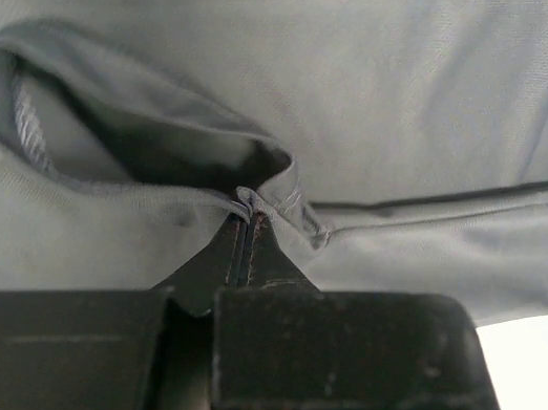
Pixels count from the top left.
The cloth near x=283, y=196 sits 3.1 cm from the gripper's fingertips.
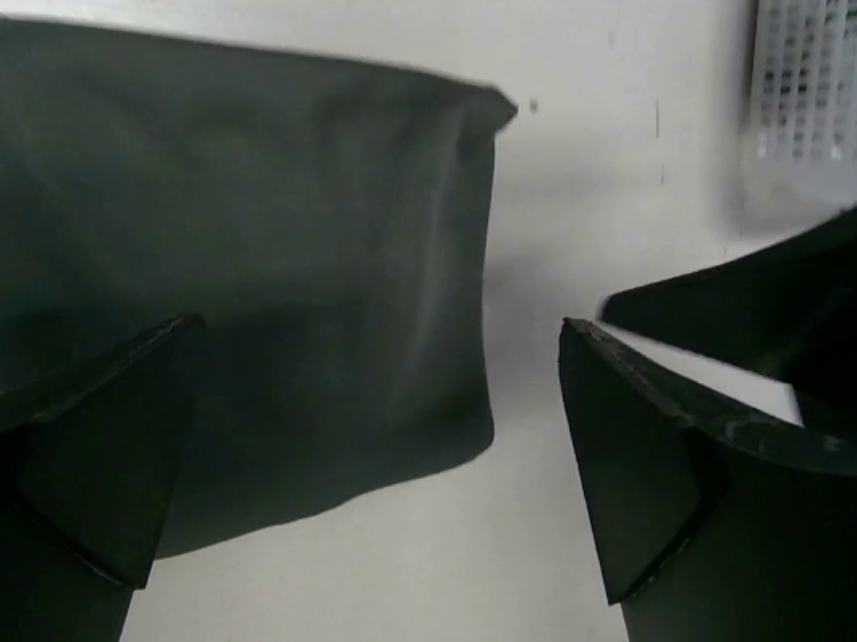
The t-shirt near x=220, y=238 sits 13.3 cm from the gripper's fingertips.
